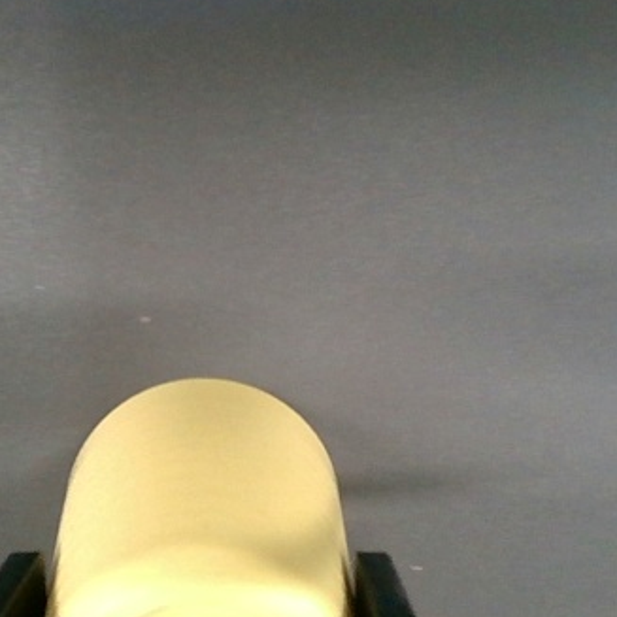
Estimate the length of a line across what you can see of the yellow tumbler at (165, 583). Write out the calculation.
Actual size ~ 5.4 cm
Edges: (53, 583), (350, 583)
Apparent size = 350 - 53 = 297 px
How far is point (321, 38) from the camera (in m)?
0.18
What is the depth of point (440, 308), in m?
0.20
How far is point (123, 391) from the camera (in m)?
0.20
